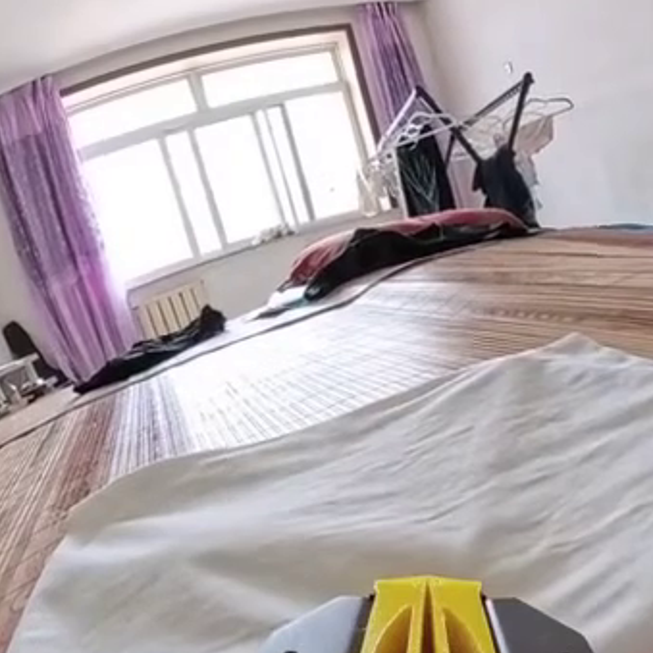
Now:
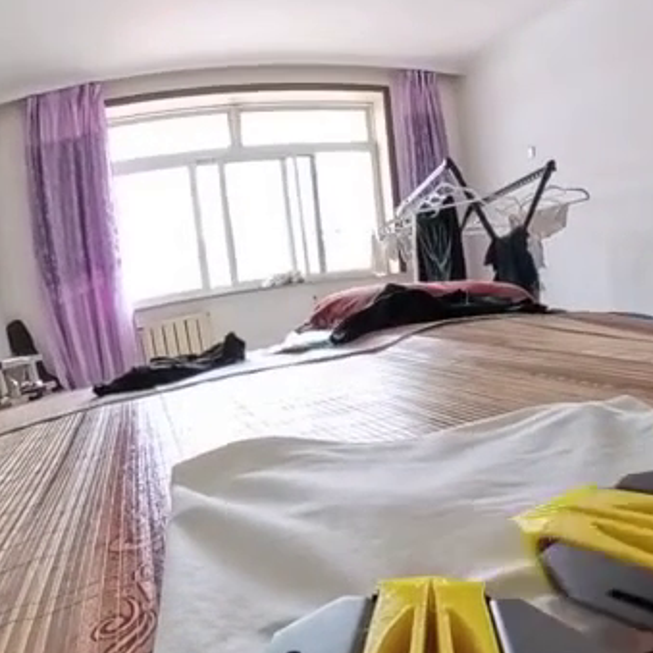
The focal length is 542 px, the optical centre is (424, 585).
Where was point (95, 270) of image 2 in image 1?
[80, 258]
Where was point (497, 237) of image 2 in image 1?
[483, 160]
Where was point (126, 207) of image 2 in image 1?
[100, 190]
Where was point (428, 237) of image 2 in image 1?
[411, 170]
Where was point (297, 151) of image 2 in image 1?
[266, 103]
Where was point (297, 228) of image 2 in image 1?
[279, 180]
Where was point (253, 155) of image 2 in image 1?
[221, 115]
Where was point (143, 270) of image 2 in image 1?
[129, 249]
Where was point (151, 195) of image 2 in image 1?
[124, 173]
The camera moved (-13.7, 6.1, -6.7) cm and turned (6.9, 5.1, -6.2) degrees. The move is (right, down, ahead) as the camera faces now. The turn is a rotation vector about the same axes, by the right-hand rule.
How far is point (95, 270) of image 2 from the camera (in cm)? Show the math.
Same point in image 1: (80, 258)
Lens distortion: too large to triangulate
Estimated depth ≈ 406.4 cm
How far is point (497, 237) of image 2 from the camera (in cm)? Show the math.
Same point in image 1: (483, 160)
Lens distortion: too large to triangulate
Estimated depth ≈ 369.8 cm
